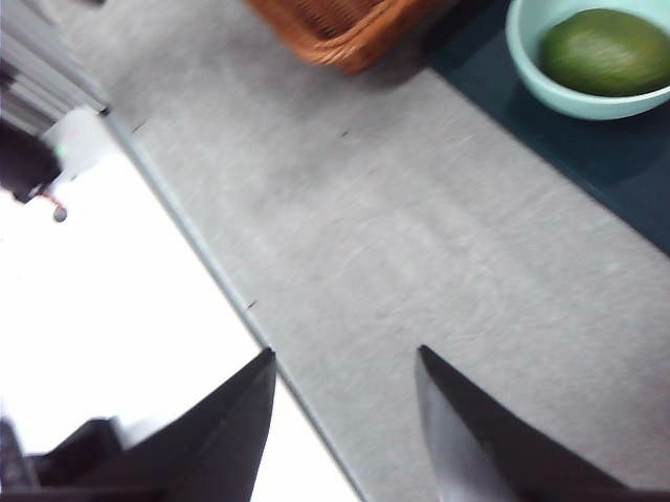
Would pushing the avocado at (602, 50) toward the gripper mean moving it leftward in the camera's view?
yes
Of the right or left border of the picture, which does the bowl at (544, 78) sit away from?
left
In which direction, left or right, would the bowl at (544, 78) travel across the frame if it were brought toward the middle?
left
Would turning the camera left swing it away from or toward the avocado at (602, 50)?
away from
